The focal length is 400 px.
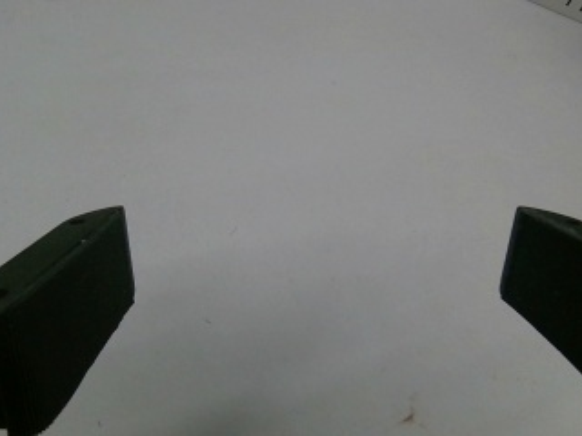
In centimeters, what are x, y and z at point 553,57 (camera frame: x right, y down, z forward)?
(20.9, -12.8, 31.2)

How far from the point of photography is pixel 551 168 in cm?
22.7

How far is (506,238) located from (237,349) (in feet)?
0.455

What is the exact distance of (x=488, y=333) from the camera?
0.160 metres

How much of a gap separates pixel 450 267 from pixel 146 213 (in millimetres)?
136

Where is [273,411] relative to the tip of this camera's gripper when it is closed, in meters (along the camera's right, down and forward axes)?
(-0.016, 0.062, 0.019)

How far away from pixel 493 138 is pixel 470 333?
13.1cm

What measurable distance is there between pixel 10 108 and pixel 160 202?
9.7cm

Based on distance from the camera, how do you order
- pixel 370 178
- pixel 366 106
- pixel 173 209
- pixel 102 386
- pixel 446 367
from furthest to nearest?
1. pixel 366 106
2. pixel 370 178
3. pixel 173 209
4. pixel 446 367
5. pixel 102 386

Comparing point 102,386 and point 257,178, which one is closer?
point 102,386

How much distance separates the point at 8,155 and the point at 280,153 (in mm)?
126

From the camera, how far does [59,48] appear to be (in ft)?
0.750

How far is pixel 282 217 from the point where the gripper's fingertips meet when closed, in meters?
0.069

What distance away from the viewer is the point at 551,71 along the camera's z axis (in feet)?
0.977

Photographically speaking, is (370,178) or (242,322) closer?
(242,322)

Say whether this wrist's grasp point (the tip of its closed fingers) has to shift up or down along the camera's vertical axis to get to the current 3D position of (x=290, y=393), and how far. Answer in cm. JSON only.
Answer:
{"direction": "down", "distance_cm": 5.8}

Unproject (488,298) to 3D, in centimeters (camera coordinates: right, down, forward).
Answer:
(8.5, 3.5, 16.9)

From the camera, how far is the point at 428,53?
0.285 m

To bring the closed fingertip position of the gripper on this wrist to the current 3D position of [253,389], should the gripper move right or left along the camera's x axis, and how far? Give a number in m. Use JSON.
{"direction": "left", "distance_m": 0.023}

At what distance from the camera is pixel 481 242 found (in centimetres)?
18.7

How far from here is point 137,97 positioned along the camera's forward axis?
213mm

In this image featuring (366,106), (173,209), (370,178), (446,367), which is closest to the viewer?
(446,367)

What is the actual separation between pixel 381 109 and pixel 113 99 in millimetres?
151

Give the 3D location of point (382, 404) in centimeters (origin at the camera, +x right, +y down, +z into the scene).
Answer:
(3.2, 6.5, 13.7)

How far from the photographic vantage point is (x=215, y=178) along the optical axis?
0.187 metres

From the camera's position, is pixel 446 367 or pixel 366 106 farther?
pixel 366 106

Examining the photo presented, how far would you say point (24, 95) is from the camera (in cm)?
20.1
